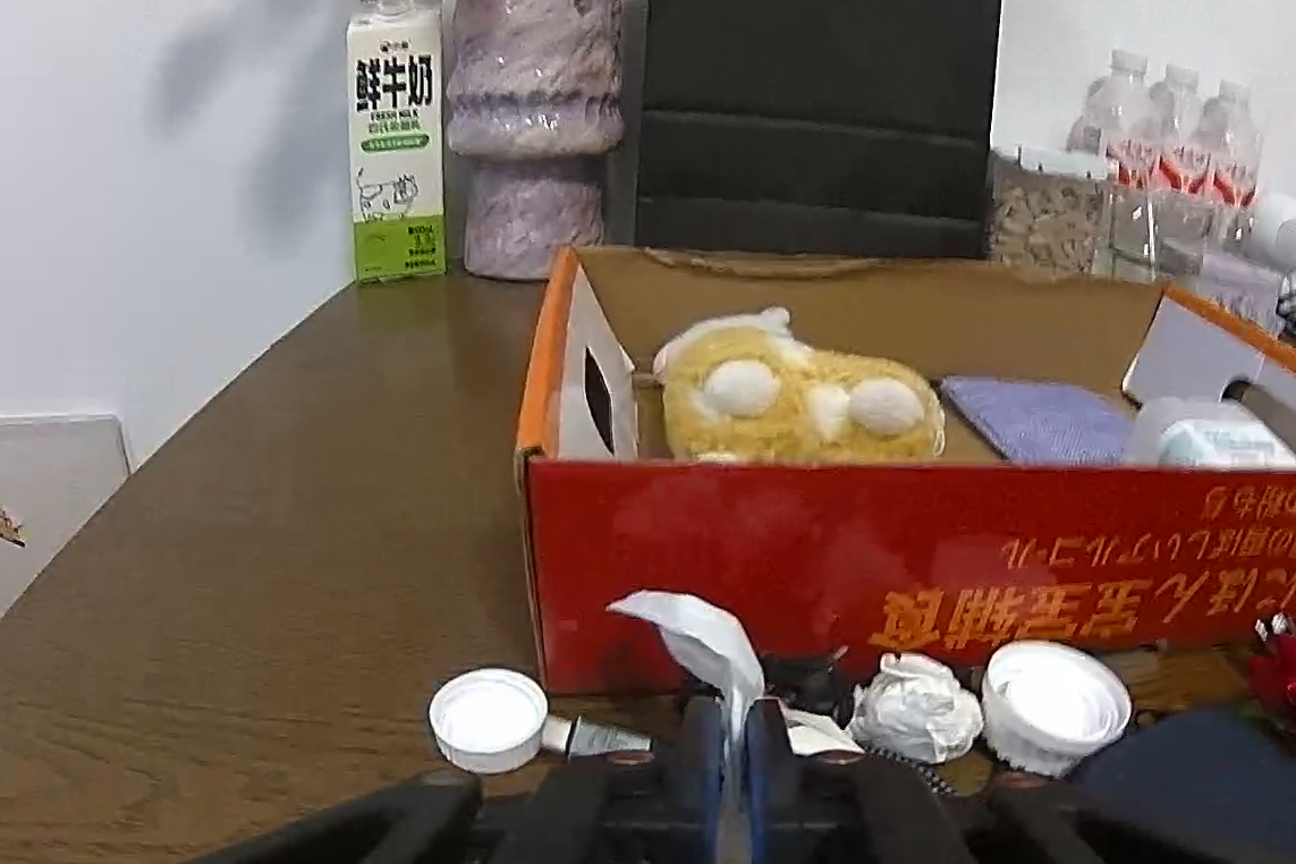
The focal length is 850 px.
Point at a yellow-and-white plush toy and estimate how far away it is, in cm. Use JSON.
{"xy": [750, 391], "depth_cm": 28.9}
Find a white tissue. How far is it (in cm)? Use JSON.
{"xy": [913, 709], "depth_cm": 19.1}
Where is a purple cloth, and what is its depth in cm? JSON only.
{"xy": [1026, 422], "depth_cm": 38.5}
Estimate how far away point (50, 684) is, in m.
0.20
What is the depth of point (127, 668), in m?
0.21
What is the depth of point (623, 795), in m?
0.10
